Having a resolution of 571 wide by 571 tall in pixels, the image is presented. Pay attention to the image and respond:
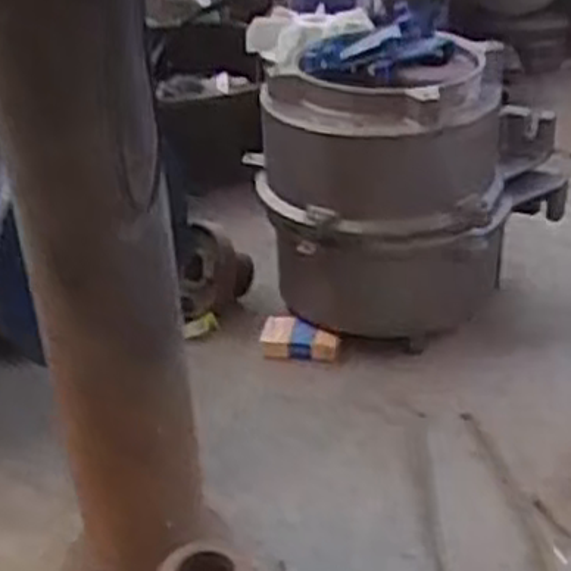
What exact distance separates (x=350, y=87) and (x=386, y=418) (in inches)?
14.52

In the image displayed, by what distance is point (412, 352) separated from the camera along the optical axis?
1.237 meters

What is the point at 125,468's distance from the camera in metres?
0.841

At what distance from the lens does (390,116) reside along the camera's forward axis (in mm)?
1118

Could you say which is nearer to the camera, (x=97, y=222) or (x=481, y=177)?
(x=97, y=222)

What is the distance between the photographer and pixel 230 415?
112.7 centimetres

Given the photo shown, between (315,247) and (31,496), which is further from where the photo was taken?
(315,247)

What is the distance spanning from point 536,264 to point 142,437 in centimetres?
74.4

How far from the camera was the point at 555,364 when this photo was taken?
120.6cm

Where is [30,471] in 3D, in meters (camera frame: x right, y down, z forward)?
(-0.266, 0.194, 1.065)

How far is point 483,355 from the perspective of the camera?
120.8 centimetres

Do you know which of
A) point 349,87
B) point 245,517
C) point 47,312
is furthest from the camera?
point 349,87

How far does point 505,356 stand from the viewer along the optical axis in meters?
1.210

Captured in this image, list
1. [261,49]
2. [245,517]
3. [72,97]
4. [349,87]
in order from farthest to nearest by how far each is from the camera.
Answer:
[261,49]
[349,87]
[245,517]
[72,97]

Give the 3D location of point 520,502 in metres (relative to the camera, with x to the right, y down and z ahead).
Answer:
(0.236, 0.218, 1.016)

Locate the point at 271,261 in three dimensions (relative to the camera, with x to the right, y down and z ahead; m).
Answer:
(-0.020, -0.035, 1.495)

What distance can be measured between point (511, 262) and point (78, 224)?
825 mm

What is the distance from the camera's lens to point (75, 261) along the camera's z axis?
28.46 inches

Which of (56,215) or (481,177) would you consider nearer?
(56,215)

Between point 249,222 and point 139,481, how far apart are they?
0.747 meters

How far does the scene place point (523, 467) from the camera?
105.6cm

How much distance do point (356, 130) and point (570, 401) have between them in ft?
1.279

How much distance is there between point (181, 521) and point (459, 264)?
0.506 metres
